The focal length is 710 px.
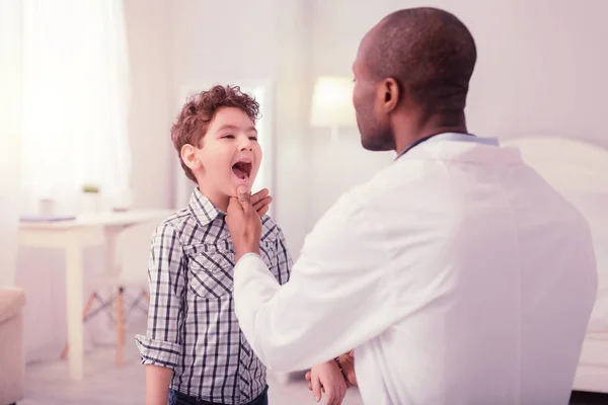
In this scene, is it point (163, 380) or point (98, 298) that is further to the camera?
point (98, 298)

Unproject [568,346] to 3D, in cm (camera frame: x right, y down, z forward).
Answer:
(35, 19, 93)

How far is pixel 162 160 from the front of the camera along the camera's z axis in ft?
17.0

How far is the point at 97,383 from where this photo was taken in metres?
3.46

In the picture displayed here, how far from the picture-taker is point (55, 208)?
4.08 m

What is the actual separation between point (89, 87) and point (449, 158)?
3787 millimetres

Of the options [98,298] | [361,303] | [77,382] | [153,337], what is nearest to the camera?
[361,303]

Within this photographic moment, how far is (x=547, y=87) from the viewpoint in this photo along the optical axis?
3953mm

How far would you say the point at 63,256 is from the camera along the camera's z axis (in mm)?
4199

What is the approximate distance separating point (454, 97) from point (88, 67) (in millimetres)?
3744

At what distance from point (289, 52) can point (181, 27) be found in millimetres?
1569

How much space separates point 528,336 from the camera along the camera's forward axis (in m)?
0.89

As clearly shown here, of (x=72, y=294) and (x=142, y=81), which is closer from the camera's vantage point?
(x=72, y=294)

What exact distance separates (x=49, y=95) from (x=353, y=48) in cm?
180

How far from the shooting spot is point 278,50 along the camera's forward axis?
3.77 metres

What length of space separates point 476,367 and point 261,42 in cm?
414

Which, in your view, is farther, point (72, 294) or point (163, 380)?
point (72, 294)

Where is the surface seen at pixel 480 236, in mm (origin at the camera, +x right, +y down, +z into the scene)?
(214, 41, 854)

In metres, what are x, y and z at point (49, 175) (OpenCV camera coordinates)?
(-1.48, -0.16, 4.10)

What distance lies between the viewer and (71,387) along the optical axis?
3400mm

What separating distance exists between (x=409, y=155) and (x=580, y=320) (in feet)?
1.03

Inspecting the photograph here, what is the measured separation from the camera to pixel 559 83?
393 cm

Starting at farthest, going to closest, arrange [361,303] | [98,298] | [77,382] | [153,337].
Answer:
[98,298]
[77,382]
[153,337]
[361,303]
